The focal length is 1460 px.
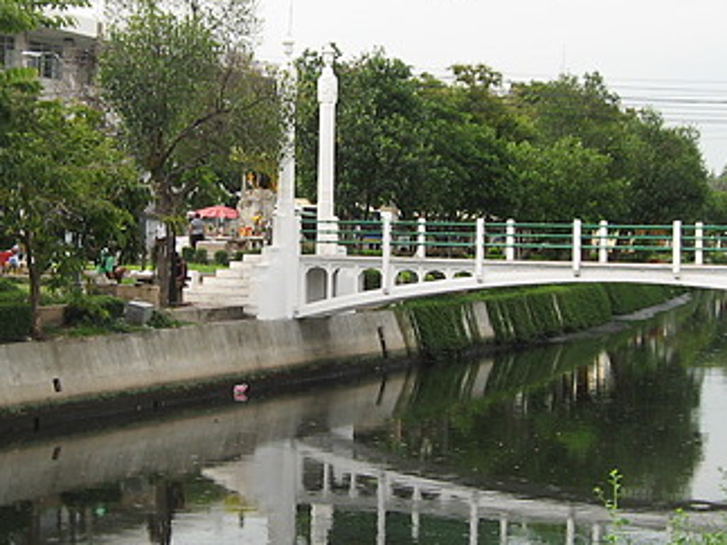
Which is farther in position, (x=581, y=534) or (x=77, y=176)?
(x=77, y=176)

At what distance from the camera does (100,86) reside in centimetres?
2824

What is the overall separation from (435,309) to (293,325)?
20.1 ft

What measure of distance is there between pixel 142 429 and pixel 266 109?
8.22 meters

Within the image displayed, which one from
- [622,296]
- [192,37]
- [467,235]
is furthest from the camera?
[622,296]

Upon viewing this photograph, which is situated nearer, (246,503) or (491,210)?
(246,503)

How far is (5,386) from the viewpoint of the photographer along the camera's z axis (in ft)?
70.8

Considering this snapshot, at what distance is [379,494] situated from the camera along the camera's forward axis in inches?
748

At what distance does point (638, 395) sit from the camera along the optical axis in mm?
29200

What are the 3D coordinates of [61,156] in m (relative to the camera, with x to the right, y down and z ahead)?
(-4.48, -1.71, 21.35)

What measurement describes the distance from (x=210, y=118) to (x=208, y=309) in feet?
13.6

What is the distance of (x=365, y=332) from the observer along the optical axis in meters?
32.9

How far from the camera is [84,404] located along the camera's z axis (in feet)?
75.7

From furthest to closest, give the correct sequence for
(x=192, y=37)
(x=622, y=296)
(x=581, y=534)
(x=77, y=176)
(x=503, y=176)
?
1. (x=622, y=296)
2. (x=503, y=176)
3. (x=192, y=37)
4. (x=77, y=176)
5. (x=581, y=534)

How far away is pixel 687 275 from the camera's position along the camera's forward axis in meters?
26.6

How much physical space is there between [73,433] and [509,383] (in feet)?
38.7

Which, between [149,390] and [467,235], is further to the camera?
[467,235]

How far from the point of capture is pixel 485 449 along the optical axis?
22455mm

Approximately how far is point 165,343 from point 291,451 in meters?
4.48

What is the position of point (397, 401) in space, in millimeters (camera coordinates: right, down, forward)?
(628, 2454, 28113)

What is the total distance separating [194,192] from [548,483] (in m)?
12.1

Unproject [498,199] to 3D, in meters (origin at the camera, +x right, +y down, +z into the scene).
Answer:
(3.90, -2.14, 42.53)

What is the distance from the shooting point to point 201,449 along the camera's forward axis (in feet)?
70.6
